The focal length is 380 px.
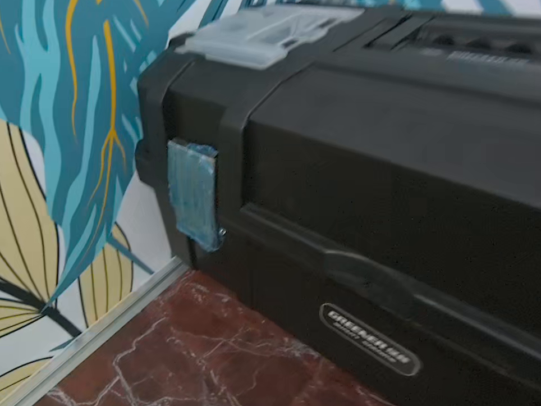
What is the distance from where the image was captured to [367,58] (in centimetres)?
23.6

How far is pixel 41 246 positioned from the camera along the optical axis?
27.6 cm

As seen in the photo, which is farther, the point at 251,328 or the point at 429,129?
the point at 251,328

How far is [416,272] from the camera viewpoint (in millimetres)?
195

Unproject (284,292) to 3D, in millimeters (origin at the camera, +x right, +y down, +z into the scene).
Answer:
(7, 59, 269)

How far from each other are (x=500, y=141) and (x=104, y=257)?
0.305m

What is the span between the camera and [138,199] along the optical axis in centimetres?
35.0

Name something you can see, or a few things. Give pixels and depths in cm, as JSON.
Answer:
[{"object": "framed badge", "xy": [369, 341], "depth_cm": 24.1}, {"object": "black toolbox", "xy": [442, 172], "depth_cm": 17.2}]

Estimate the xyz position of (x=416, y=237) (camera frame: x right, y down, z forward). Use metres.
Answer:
(0.063, 0.015, 0.188)

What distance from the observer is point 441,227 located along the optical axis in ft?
0.587

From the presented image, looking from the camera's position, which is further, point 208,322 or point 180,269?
point 180,269

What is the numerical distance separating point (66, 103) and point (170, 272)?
0.576ft

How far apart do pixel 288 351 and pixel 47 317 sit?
212 millimetres

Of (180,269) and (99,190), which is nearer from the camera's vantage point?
(99,190)

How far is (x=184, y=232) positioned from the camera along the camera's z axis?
292mm

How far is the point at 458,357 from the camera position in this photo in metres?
0.200

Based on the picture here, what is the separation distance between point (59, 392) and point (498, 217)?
0.286 metres

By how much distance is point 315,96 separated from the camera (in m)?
0.210
